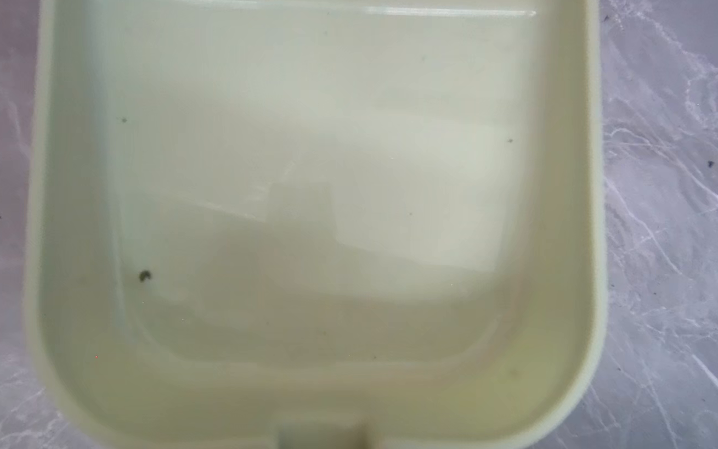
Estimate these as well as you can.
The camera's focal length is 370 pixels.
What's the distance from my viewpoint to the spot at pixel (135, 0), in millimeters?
92 mm

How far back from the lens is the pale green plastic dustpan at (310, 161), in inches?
4.0 in

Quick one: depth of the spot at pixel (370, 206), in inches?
4.1 in

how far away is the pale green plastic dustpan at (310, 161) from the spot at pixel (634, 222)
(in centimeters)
15.5 cm

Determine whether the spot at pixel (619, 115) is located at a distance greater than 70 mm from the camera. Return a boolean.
true

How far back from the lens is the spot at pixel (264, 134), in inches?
3.9 in

